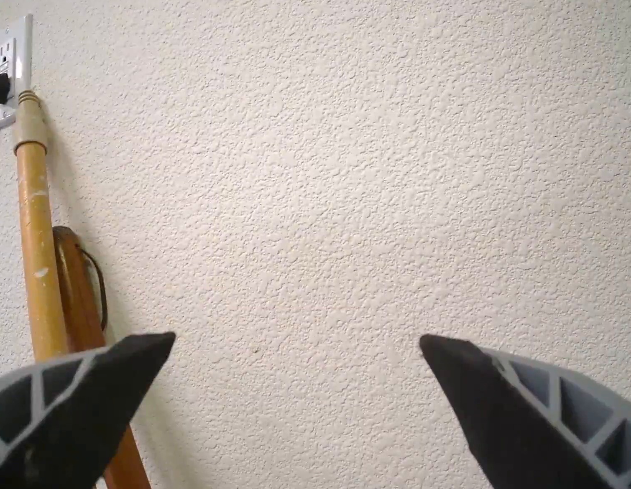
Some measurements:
What's farther from the viewpoint: the point at (507, 100) or the point at (123, 80)? The point at (123, 80)
From the camera, how far is the point at (323, 401) in inches? 11.0 inches
What's the depth of the point at (78, 165) in this frame in inches? 13.3 inches
